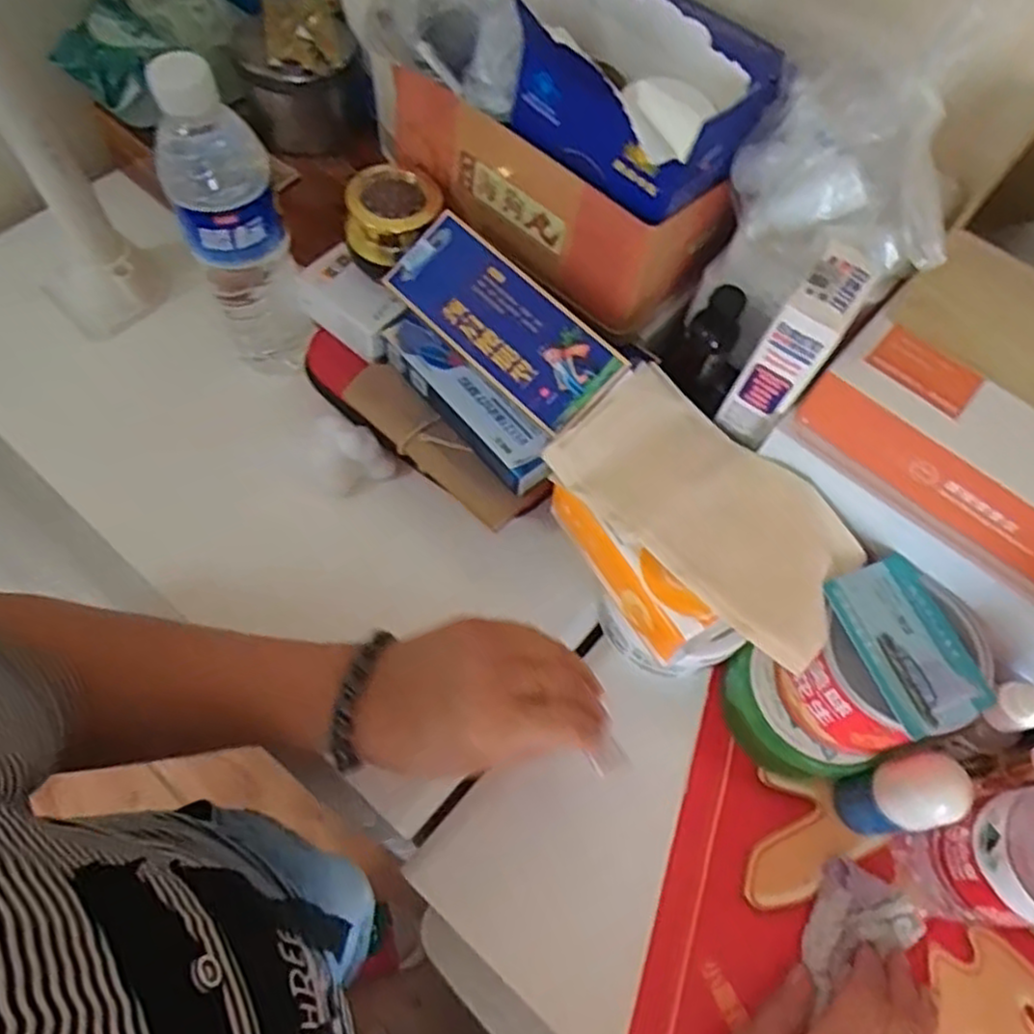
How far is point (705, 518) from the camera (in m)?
0.393
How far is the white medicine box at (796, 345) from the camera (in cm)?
40.3
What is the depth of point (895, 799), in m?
0.404
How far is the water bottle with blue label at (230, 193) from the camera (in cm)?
49.2
